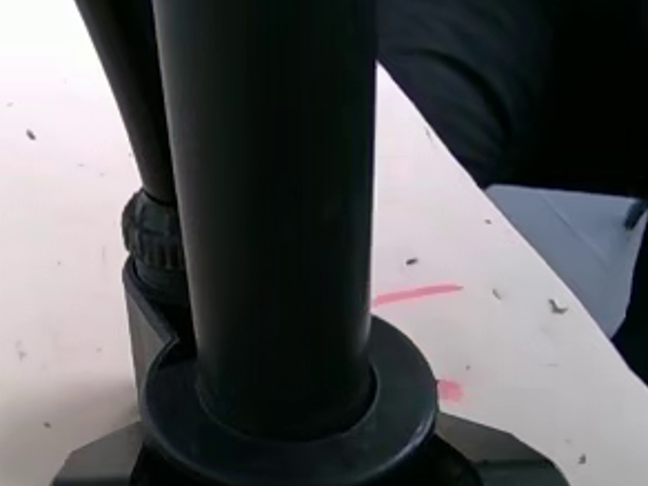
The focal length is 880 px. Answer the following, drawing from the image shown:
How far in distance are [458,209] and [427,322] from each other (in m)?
0.033

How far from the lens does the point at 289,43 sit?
0.060 m

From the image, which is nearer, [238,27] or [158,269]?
[238,27]

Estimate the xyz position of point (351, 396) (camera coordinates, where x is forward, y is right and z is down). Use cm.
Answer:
(7.8, 0.2, 1.4)

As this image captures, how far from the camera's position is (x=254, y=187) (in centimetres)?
6.5

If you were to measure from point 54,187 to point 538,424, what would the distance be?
0.089 metres

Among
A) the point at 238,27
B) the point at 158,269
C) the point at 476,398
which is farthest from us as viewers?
the point at 476,398

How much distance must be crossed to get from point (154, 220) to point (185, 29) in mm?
31

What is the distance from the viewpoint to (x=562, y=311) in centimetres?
14.7

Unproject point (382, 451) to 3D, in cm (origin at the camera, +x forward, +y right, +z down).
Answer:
(7.6, 0.5, 1.8)

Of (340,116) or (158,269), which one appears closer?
(340,116)

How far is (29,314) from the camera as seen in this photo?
0.410 feet

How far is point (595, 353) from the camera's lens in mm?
140

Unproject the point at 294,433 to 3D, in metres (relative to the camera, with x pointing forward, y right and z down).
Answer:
(0.076, -0.003, 0.017)

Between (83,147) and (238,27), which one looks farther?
(83,147)

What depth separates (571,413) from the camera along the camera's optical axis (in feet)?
0.422

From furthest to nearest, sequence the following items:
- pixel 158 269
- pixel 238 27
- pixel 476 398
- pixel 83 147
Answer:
pixel 83 147
pixel 476 398
pixel 158 269
pixel 238 27

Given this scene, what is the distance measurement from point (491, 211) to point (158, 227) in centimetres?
9.1

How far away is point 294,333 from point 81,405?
2.06 inches

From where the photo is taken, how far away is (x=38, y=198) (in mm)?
148

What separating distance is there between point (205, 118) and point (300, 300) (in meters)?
0.016

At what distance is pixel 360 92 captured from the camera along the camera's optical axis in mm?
65

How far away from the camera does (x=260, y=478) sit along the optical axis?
7.2 cm
